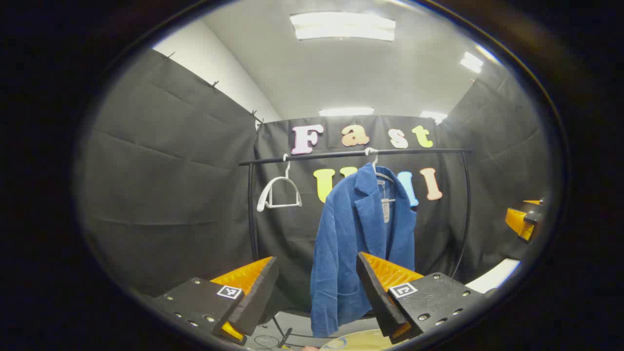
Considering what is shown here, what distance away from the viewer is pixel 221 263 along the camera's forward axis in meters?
0.704

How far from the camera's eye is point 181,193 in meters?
0.605

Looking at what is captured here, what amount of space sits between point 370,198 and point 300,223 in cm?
75.8

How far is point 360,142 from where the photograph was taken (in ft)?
4.195

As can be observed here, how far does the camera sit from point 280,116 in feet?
9.922

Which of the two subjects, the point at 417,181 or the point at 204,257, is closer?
the point at 204,257

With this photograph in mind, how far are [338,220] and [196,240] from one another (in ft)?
2.579

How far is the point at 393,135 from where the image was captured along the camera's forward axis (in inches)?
49.14

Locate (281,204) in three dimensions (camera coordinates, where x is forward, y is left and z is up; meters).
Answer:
(1.131, 0.225, -0.225)

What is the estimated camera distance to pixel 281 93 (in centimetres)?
227.4

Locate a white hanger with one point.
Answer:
[375,152]

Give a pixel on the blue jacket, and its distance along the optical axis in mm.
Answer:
[360, 243], 378 mm

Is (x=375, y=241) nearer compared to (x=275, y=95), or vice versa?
(x=375, y=241)

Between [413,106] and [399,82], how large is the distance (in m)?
0.908

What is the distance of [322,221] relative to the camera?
1.182 ft

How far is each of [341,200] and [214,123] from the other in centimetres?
105.0

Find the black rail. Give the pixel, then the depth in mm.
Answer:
(356, 154), 524 mm

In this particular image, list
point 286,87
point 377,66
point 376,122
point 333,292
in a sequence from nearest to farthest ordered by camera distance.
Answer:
point 333,292
point 376,122
point 377,66
point 286,87

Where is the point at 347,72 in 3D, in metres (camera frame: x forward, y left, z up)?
(1.774, -0.536, 1.759)

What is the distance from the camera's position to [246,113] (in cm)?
128.7
